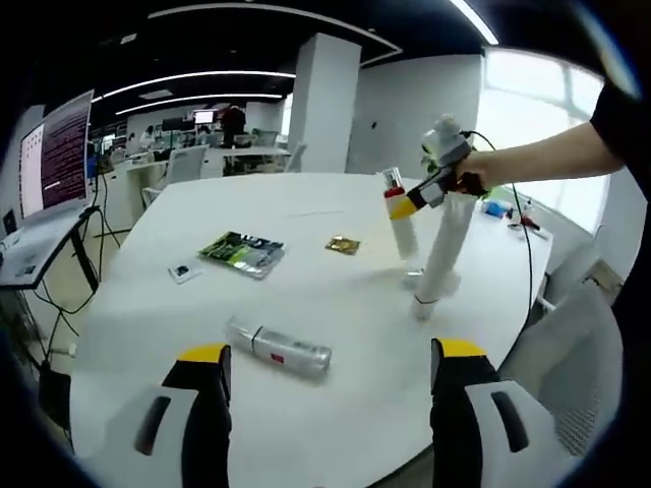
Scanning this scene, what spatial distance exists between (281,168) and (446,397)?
131.71 inches

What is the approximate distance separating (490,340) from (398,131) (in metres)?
3.355

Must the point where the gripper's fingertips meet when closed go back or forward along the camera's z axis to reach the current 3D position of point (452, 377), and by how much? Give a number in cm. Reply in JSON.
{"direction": "back", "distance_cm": 5.9}

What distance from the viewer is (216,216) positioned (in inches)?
21.25

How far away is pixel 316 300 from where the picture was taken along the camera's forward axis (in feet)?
1.025

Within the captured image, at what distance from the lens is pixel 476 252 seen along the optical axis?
524 mm

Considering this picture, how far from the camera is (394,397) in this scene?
0.184 metres

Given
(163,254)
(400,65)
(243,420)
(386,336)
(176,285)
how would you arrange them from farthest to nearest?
(400,65) → (163,254) → (176,285) → (386,336) → (243,420)

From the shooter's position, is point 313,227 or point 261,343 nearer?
point 261,343

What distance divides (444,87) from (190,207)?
3.161m

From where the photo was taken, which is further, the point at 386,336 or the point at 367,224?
the point at 367,224

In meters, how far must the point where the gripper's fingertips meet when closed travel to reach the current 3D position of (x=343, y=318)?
0.171

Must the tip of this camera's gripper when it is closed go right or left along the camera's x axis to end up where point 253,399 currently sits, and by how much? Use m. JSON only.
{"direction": "left", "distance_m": 0.075}

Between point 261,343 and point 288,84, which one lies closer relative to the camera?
point 261,343

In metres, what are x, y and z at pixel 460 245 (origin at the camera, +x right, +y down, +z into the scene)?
(0.167, 0.002, 0.242)

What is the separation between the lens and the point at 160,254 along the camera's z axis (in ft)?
1.144

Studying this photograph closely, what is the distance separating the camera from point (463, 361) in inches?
2.88

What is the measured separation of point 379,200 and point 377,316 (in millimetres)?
620

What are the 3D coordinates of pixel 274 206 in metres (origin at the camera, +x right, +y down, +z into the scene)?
(-0.171, -0.113, 0.641)

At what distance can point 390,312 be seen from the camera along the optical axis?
304 mm

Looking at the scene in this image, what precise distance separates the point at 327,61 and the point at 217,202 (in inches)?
115.74

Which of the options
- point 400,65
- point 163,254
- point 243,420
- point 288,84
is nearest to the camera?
point 243,420

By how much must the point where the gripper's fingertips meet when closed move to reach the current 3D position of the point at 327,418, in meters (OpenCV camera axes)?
(0.000, 0.120, 0.036)

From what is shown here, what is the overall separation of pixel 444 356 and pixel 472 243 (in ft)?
2.103

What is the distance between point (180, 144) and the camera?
158.71 inches

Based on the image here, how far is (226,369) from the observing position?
0.081m

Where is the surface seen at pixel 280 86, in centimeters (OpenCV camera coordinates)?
(-143.6, -452.2, 490.8)
